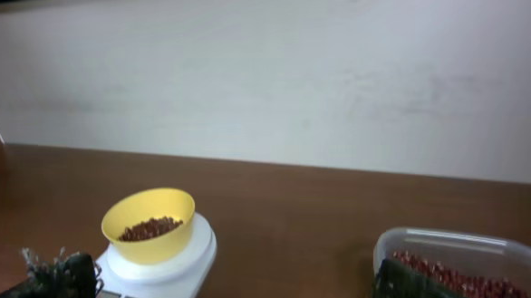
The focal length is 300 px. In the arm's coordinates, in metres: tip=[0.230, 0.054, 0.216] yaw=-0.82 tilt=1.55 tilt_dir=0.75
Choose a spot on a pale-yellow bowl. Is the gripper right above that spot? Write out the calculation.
Pale-yellow bowl: pixel (155, 203)
Where the gripper would land: below the image
Gap right in the image ≈ -0.137 m
Gap up in the image ≈ 0.293 m
Image right, in the arm's axes = (cos(yaw), sin(yaw)) = (cos(-0.82), sin(-0.82)) = (0.682, -0.731)
Image up, in the arm's axes = (-sin(yaw), cos(yaw)) = (0.731, 0.682)
Move = gap right × image right + gap up × image up = -0.137 × (0.682, -0.731) + 0.293 × (0.731, 0.682) = (0.121, 0.300) m
Goal = tip + move = (0.230, 0.054) + (0.121, 0.300) = (0.351, 0.354) m
Distance to move = √(0.121² + 0.300²) = 0.323 m
Lined up (within 0.02 m)? 0.323 ≥ 0.02, so no
